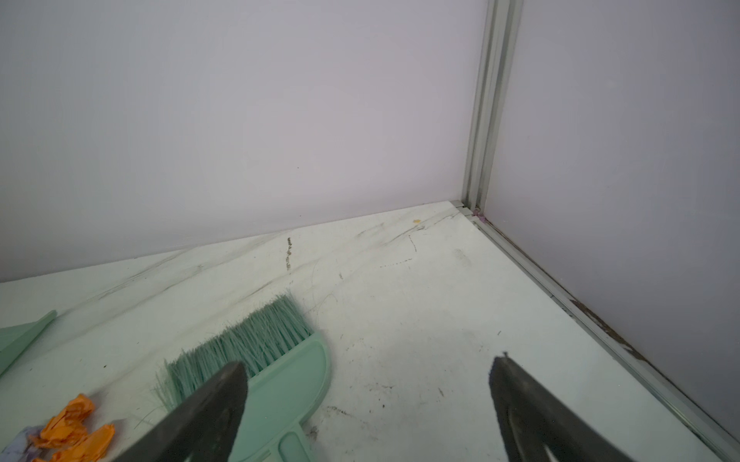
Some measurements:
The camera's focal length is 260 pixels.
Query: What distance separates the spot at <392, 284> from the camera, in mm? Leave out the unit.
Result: 307
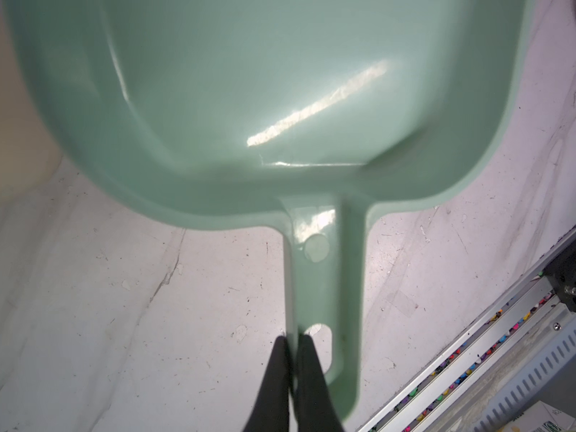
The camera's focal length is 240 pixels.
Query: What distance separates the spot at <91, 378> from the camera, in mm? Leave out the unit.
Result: 260
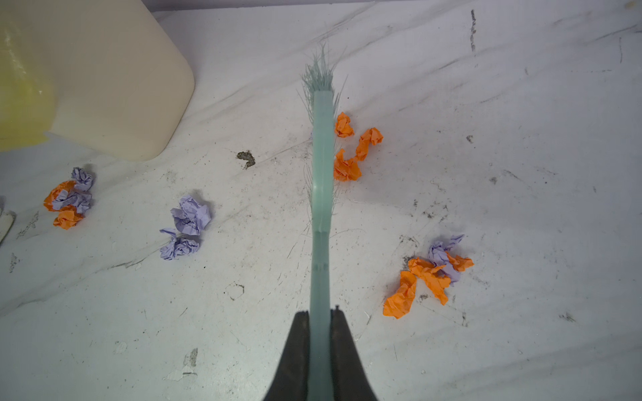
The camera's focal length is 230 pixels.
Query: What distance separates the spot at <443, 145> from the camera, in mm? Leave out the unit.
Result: 292
